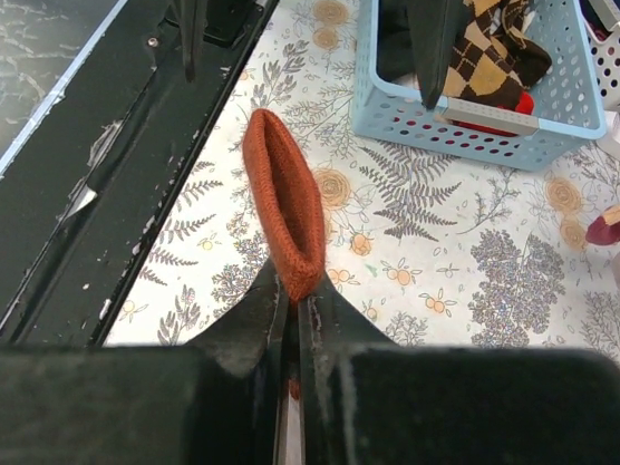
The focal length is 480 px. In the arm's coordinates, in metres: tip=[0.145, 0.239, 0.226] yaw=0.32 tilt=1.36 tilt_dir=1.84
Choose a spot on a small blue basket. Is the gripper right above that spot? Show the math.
Small blue basket: pixel (550, 138)
Spot straight below the gripper: (236, 369)
Gap right in the image ~ 0.252 m
Gap up in the image ~ 0.183 m
Image right, in the arm's axes = (cos(yaw), sin(yaw)) = (cos(0.32), sin(0.32)) = (0.949, 0.315)
Image up, in the arm's axes = (-sin(yaw), cos(yaw)) = (-0.315, 0.949)
Move = gap right * image right + gap up * image up = 0.252 * (0.949, 0.315) + 0.183 * (-0.315, 0.949) = (0.182, 0.253) m
Goal = tip + move = (0.145, 0.239) + (0.182, 0.253) = (0.327, 0.492) m
Distance to move = sqrt(0.182**2 + 0.253**2) = 0.312 m
Lined up (within 0.02 m)? 0.312 >= 0.02, so no
